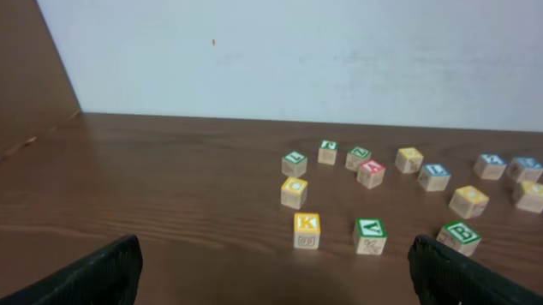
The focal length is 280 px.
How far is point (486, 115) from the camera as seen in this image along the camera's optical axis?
57.9cm

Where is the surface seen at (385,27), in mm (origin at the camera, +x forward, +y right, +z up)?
(513, 213, 232)

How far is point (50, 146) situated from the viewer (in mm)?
544

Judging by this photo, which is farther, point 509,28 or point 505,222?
point 509,28

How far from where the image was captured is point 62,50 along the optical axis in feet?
1.99

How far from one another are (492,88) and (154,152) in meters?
0.68

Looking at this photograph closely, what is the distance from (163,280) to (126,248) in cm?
25.3

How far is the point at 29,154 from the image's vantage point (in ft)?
1.71

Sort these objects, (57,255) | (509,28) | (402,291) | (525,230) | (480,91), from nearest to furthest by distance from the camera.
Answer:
(402,291) → (57,255) → (525,230) → (509,28) → (480,91)

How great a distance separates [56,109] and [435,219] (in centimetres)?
76.0

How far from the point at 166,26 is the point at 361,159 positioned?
1.495ft

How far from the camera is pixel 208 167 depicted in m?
0.48

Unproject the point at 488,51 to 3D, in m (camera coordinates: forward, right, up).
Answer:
(0.516, 0.409, 0.190)

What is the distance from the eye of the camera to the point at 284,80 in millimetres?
587

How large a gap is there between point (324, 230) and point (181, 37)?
46.3 cm

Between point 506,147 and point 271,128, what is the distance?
463mm

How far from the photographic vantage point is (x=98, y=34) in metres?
0.58

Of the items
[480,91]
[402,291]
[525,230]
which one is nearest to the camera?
[402,291]

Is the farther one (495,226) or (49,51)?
(49,51)

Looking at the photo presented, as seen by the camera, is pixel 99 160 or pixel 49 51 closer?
pixel 99 160

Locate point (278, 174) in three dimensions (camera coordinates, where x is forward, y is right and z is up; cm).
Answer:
(46.5, 1.2, -3.6)

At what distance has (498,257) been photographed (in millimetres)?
327

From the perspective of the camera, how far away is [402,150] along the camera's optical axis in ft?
1.54
